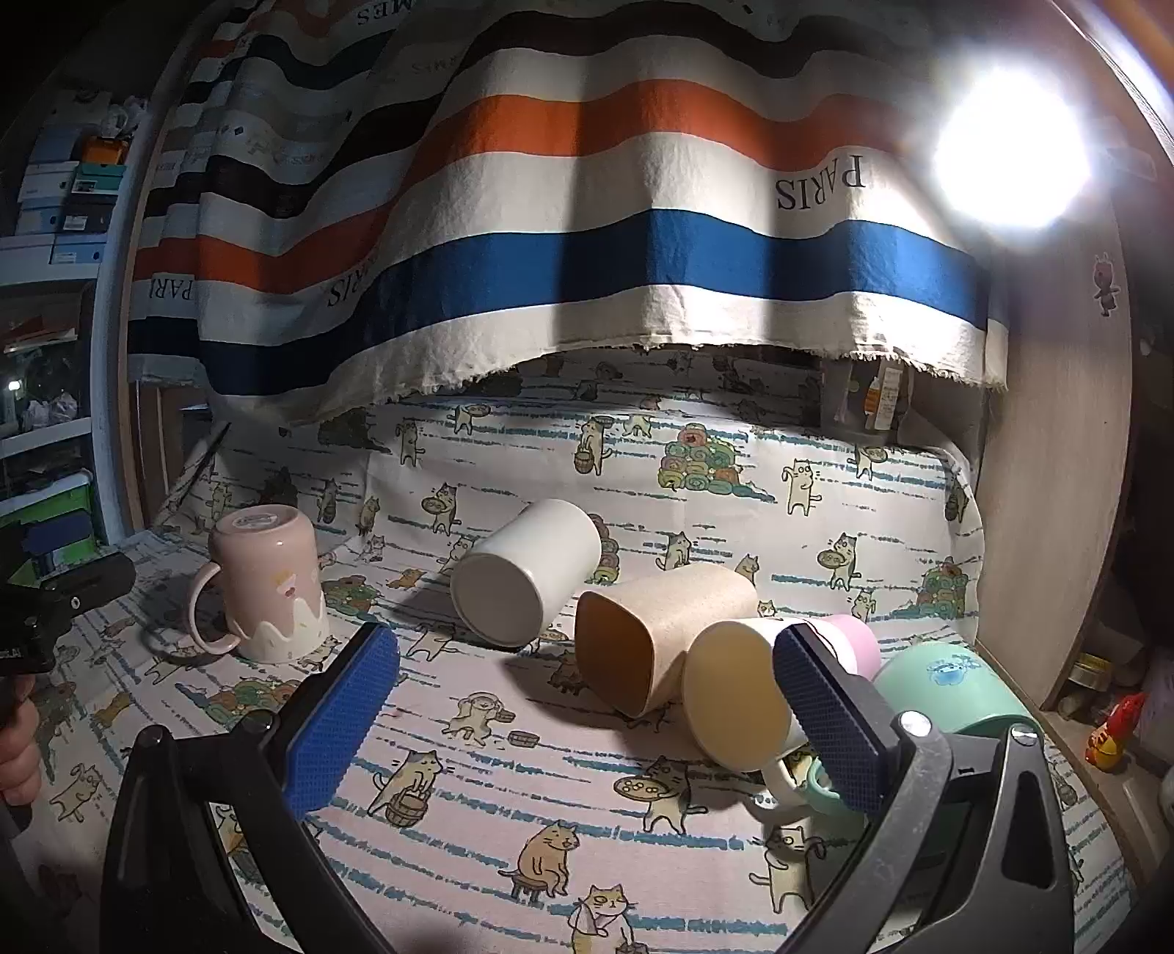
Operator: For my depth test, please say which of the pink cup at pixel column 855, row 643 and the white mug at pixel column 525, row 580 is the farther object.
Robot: the white mug
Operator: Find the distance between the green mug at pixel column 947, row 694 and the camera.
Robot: 13.2 cm
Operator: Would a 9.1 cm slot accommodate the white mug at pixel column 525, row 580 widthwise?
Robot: yes
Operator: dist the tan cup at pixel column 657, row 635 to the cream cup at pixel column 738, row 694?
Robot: 5.2 cm
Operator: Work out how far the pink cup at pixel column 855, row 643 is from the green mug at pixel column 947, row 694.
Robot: 8.1 cm
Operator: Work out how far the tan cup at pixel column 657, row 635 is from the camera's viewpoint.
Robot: 22.1 cm
